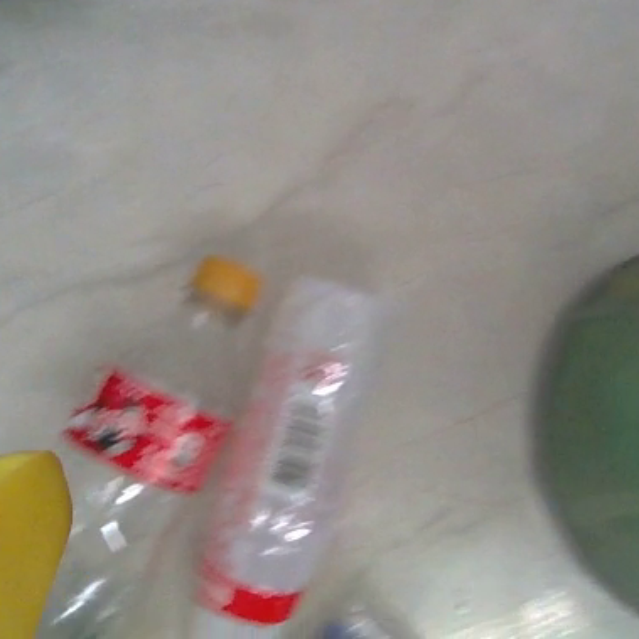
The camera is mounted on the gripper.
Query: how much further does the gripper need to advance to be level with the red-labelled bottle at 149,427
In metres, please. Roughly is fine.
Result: 0.13
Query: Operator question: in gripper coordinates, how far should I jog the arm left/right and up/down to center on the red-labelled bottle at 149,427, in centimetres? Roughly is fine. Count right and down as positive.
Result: (-9, 11)
